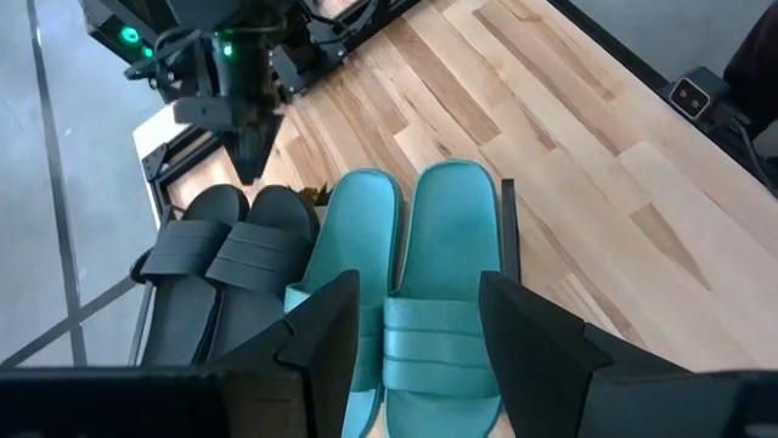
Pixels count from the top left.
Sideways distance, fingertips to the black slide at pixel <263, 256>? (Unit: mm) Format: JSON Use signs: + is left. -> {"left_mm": 141}
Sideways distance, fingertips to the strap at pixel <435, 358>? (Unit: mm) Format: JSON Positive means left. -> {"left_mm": -24}
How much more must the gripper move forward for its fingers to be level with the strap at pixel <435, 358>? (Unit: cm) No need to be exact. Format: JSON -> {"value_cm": 16}
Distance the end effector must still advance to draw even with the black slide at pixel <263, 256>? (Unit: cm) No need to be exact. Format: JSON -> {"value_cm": 26}
